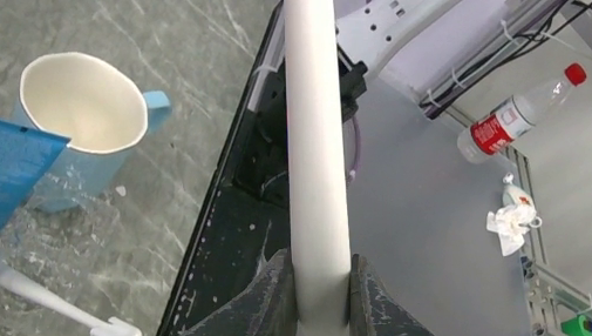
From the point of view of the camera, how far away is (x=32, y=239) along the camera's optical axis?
408 millimetres

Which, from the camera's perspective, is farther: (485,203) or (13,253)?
(485,203)

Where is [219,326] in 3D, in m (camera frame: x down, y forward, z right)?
(0.028, 0.090, -0.013)

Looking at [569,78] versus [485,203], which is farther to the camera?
[485,203]

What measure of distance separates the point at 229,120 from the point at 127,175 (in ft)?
0.49

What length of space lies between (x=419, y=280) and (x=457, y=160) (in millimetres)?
288

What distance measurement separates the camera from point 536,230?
0.87 m

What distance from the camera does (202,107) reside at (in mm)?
584

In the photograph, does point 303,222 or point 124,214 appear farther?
point 124,214

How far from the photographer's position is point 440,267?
0.66 metres

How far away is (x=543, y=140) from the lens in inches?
44.46

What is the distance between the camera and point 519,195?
33.14 inches

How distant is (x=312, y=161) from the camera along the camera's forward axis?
128 mm

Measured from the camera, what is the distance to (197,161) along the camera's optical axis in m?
0.54

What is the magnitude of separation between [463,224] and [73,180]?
563 mm

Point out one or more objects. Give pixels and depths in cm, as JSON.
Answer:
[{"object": "toothbrush", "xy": [315, 132], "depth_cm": 13.0}, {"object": "toothpaste", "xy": [4, 162], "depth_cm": 29.8}]

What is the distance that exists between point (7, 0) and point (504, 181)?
0.77 meters

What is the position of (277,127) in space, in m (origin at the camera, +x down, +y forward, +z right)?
(-0.045, 0.582, -0.019)
